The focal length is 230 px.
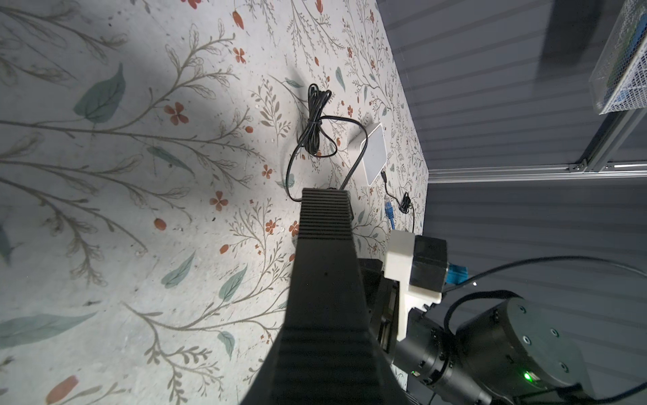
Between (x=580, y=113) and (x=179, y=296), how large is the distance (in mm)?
881

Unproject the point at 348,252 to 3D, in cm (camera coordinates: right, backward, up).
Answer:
(1.0, -8.8, -1.8)

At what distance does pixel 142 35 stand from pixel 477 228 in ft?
3.11

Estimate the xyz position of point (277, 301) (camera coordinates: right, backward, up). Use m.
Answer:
(-0.047, -0.233, -0.095)

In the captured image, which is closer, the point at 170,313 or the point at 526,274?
the point at 170,313

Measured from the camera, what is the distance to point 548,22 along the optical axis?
1.388 ft

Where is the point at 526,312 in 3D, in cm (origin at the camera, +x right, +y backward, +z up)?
(16.3, -18.1, -8.2)

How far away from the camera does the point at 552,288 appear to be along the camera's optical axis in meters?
0.65

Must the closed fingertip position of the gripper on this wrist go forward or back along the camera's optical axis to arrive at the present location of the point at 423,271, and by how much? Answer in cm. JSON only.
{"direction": "forward", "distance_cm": 8.0}

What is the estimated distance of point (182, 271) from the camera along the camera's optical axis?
158 millimetres

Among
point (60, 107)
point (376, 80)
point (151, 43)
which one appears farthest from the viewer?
point (376, 80)

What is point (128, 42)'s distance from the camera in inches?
5.13

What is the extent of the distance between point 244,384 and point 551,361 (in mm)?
220

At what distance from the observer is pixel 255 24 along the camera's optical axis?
20.2 centimetres

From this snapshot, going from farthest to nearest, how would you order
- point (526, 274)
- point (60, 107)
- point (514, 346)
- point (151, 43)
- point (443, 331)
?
1. point (526, 274)
2. point (443, 331)
3. point (514, 346)
4. point (151, 43)
5. point (60, 107)

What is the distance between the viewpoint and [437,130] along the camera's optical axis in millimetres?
736

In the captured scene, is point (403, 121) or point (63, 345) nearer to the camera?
point (63, 345)

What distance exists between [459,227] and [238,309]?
33.67 inches

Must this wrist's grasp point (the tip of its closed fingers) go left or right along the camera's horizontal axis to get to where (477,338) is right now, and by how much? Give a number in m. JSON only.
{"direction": "right", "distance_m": 0.135}

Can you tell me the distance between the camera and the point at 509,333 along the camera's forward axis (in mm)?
172

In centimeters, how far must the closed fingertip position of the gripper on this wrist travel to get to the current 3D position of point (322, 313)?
3.5

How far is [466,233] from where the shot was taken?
81.1cm

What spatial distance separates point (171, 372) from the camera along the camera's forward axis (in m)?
0.15

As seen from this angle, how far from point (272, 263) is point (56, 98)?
17.4cm

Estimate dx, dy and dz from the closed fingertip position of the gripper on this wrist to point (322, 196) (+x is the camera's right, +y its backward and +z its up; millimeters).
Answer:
(0, -33, 54)

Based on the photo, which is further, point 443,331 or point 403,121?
point 403,121

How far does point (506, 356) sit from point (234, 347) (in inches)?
8.56
